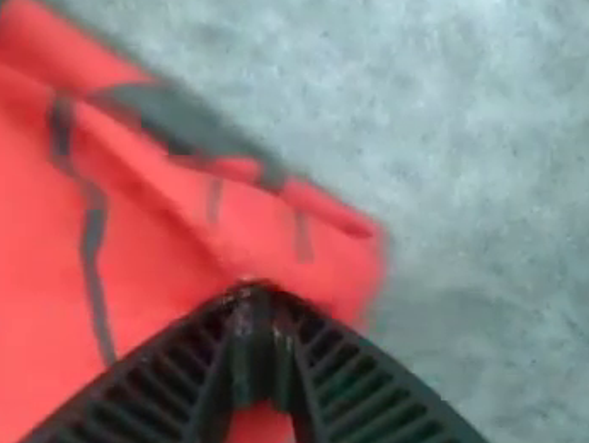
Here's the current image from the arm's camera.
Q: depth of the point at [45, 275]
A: It's about 122 mm away.
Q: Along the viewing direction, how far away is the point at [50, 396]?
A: The camera is 125 mm from the point at [50, 396].
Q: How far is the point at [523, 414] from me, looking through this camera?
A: Estimated at 138 mm.
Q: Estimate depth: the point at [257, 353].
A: I'd say 118 mm.
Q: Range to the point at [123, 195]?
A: It's about 121 mm away.
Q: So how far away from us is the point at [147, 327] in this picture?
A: Approximately 125 mm.
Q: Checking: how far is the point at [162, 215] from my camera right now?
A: 121 mm.
